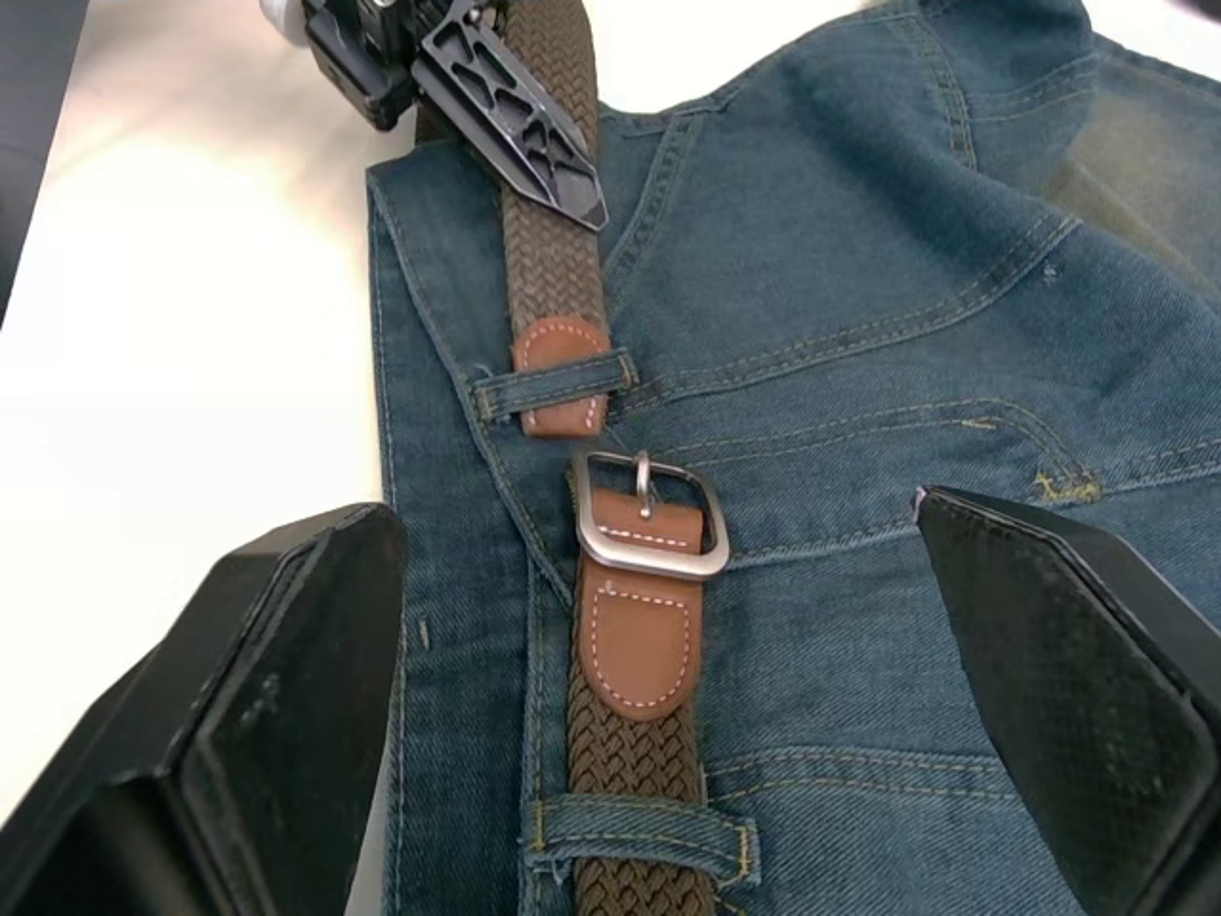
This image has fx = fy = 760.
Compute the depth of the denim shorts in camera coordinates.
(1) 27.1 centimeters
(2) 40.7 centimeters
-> (1) 27.1 centimeters
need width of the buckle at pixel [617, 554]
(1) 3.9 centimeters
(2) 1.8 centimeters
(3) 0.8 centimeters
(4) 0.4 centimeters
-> (1) 3.9 centimeters
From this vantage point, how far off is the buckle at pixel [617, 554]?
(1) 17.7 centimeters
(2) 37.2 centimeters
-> (1) 17.7 centimeters
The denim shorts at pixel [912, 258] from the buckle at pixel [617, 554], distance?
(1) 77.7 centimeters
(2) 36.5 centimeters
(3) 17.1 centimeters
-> (3) 17.1 centimeters
